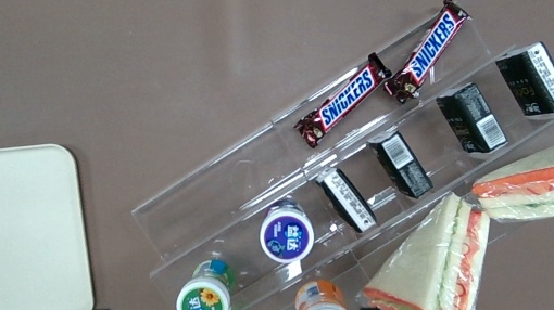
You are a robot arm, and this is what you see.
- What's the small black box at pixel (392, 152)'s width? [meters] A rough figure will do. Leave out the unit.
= 0.04
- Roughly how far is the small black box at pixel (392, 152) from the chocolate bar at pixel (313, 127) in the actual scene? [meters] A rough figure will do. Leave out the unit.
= 0.13
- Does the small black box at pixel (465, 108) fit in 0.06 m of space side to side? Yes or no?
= yes
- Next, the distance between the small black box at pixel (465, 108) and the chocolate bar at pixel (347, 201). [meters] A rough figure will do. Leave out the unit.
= 0.16
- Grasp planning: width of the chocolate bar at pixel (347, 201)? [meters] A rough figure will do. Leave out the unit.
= 0.03
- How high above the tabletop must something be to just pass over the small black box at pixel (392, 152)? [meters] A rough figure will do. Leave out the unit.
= 0.14
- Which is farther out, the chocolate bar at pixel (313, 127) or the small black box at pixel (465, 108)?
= chocolate bar
